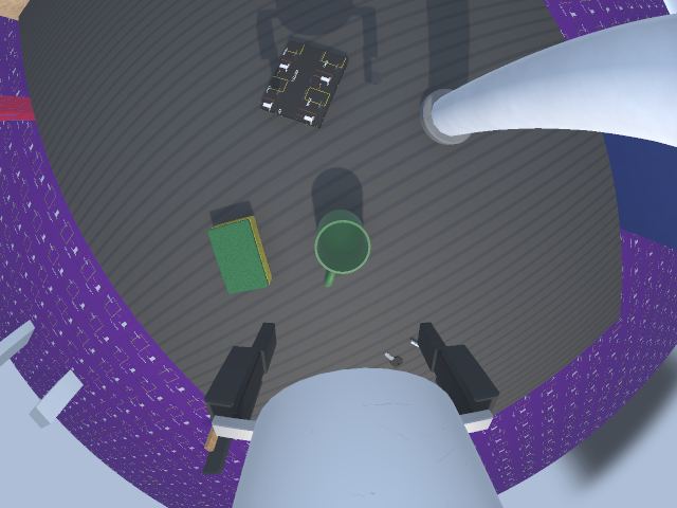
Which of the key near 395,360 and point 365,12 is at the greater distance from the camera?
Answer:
the key near 395,360
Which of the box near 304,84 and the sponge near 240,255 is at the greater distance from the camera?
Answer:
the sponge
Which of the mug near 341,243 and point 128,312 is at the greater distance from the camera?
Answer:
point 128,312
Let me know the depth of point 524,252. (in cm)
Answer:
It's about 46.4 centimeters away.
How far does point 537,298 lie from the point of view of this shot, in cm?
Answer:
The camera is 50.0 centimeters from point 537,298.
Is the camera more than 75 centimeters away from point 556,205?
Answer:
no
